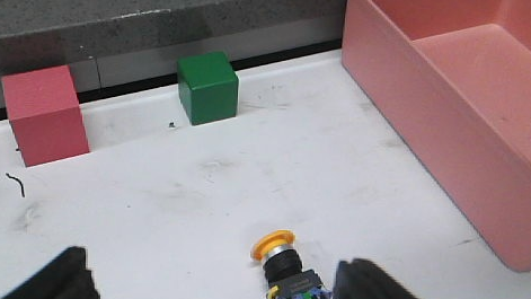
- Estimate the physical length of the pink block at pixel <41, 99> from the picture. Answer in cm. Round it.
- 8cm.
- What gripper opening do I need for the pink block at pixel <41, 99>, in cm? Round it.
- 6cm.
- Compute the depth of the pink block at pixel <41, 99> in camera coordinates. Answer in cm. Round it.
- 48cm.
